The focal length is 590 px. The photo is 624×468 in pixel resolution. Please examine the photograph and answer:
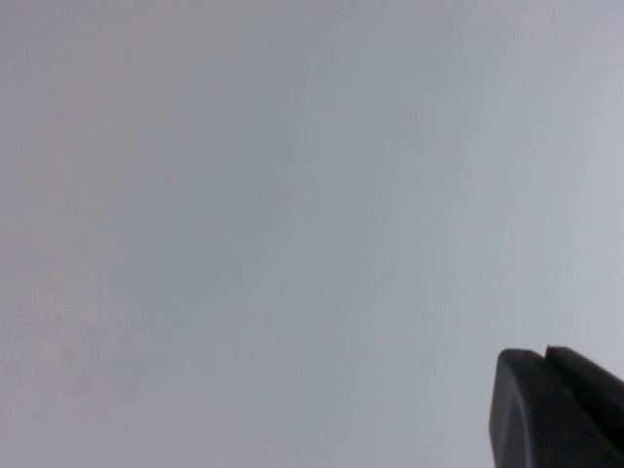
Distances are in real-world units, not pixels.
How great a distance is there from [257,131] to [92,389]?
191 millimetres

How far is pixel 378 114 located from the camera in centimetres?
36.3

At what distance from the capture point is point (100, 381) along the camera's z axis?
1.223ft

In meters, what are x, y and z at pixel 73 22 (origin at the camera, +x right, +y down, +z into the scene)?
(-0.137, -0.124, 0.341)

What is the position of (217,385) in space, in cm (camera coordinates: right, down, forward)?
(-6.2, 9.3, 37.9)

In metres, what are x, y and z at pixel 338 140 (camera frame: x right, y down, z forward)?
(0.015, -0.061, 0.363)

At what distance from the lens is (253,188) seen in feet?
1.19

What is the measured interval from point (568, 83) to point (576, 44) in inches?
0.92

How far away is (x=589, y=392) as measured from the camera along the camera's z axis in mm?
94

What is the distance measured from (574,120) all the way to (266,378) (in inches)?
9.98

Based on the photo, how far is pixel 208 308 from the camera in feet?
1.22

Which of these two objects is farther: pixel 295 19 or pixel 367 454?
pixel 367 454

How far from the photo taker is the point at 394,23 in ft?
1.16

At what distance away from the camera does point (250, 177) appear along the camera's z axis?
14.27 inches

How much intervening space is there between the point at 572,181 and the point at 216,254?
23.0 cm

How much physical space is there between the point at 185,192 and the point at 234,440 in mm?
162

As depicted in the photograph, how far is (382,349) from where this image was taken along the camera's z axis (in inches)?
15.15

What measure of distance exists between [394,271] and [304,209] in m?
0.07

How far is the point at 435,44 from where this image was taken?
358 millimetres
